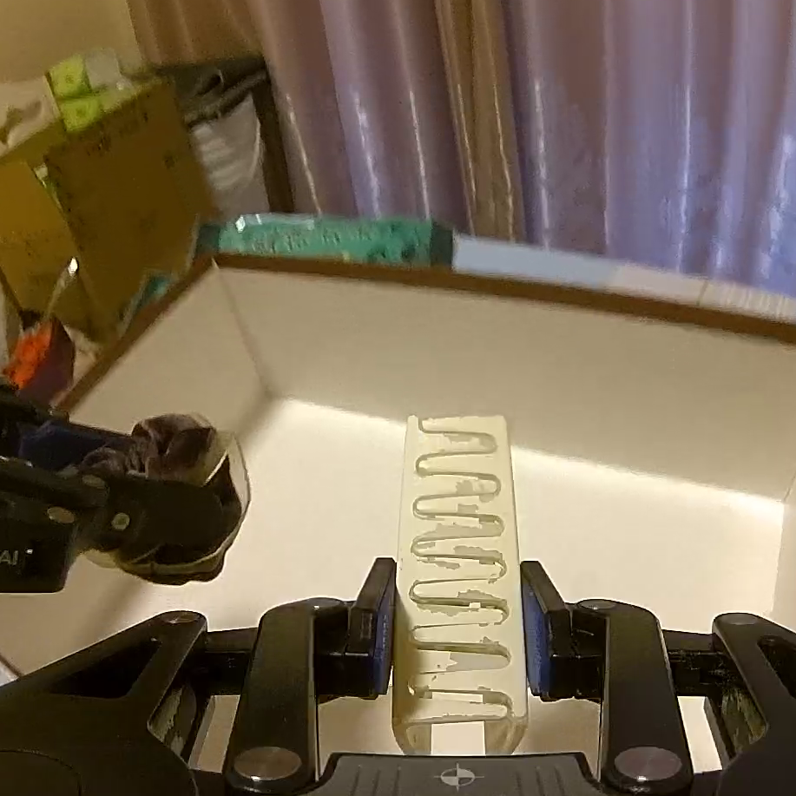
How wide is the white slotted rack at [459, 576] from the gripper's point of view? I'd say 2.4 cm.
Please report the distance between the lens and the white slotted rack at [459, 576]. 12.9 cm from the camera.
